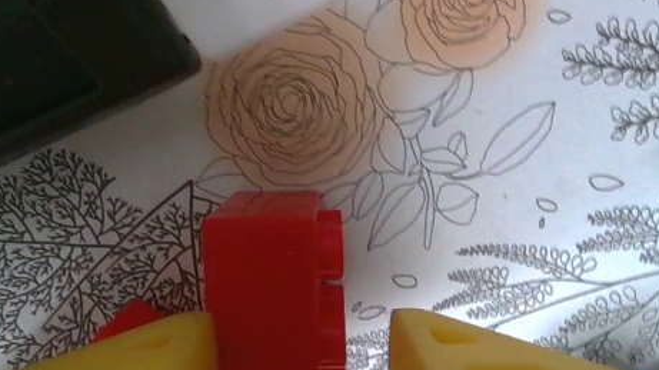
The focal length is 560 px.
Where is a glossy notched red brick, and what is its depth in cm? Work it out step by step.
Location: (273, 245)
Edges: (217, 334), (343, 330)
Apparent size = √((343 − 217)² + (334 − 330)²) = 126 px
True size ≈ 2.2 cm
Depth = focal length × true size ÷ apparent size = 560 × 2.2 ÷ 126 = 9.8 cm
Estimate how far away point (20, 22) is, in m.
0.081
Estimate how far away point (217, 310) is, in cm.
9.2
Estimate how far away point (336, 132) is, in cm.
12.2
